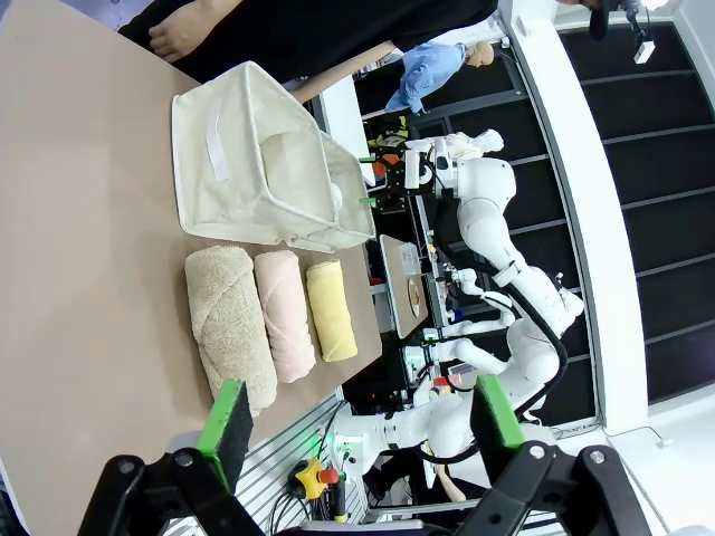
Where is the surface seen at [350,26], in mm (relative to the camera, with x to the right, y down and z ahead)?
(-12, -473, 676)

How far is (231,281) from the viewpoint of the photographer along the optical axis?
471mm

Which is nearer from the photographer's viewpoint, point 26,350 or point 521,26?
point 26,350

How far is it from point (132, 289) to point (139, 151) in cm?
17.8

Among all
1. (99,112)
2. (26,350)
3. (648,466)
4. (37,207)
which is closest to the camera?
(26,350)

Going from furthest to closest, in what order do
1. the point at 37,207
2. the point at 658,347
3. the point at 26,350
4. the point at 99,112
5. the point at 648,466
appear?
the point at 658,347
the point at 648,466
the point at 99,112
the point at 37,207
the point at 26,350

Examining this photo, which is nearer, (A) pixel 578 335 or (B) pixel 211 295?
(B) pixel 211 295

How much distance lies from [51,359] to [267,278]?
0.383m

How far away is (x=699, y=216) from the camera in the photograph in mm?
3232

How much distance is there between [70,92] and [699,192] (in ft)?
16.459

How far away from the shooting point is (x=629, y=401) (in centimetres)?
339.2

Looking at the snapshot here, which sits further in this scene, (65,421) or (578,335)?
(578,335)

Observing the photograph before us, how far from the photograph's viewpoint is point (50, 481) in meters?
0.244

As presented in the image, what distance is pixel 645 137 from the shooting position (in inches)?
134.17

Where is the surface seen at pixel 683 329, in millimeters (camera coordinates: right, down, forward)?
(3486, 593, 3314)

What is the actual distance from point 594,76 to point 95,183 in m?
4.755

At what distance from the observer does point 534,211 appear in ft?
12.956

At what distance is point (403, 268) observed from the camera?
2526mm

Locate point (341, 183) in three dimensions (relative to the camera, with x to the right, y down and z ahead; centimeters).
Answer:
(-3.9, -23.7, 104.4)

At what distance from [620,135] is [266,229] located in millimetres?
4335

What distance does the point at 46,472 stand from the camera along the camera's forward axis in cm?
24.3

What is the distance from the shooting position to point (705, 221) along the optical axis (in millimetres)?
3209

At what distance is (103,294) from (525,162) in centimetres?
428.9
